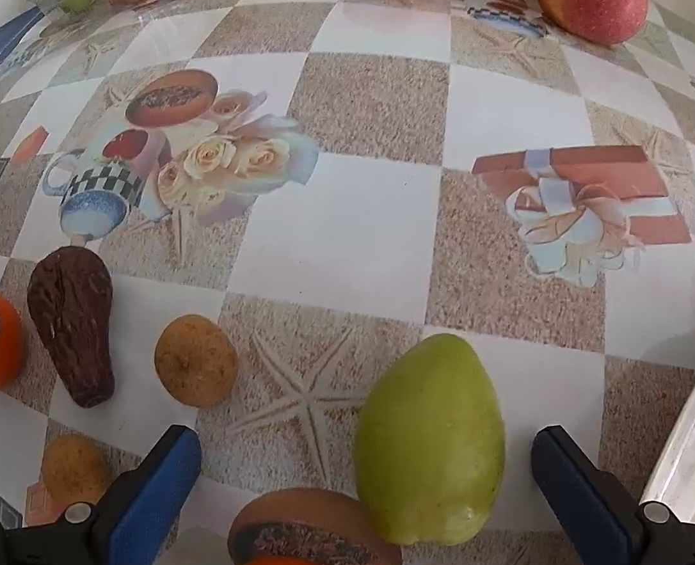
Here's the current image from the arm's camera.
Prompt: Is the spot at (73,241) nearer the camera than the spot at (270,69) is? (yes/no)
Response: yes

Prompt: Check whether the distance from the camera to the spot at (43,176) is below 4 inches. (yes/no)
Response: no

Prompt: Is it the case that the spot at (86,245) lies farther from the camera than the spot at (82,469)? (yes/no)
Response: yes

Prompt: So how far away from us is the spot at (393,159) in this picture (inches)?
Response: 5.7

Prompt: Based on this photo, what's the distance between the spot at (336,331) and the spot at (270,69) (inches)?
Response: 5.2

Prompt: For the log: distance between the spot at (82,469) and the spot at (73,241) (inches)?
Response: 4.0

